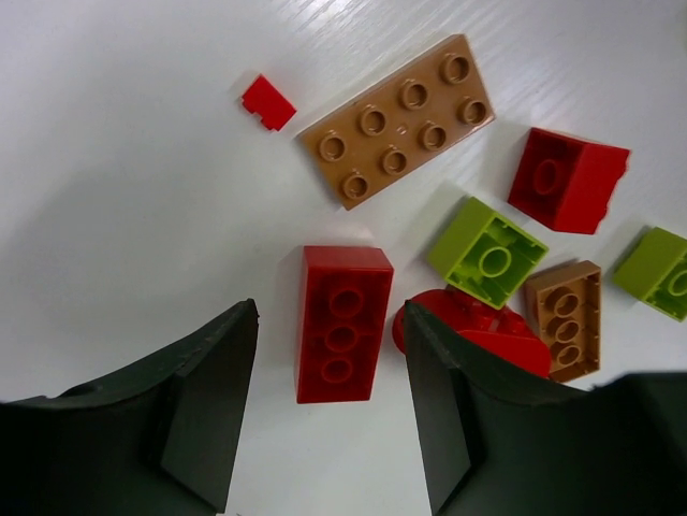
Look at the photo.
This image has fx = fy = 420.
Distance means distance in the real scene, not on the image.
d(the spot at pixel <379, 195>, the spot at pixel <125, 47>): 97 mm
depth of the spot at pixel <353, 420>: 214 mm
range to the spot at pixel <379, 195>: 163 mm
the spot at pixel <206, 377> depth estimate: 97 mm
estimated depth of the spot at pixel <125, 47>: 127 mm
far object the spot at pixel <319, 220> vs the spot at pixel <420, 475>: the spot at pixel <420, 475>
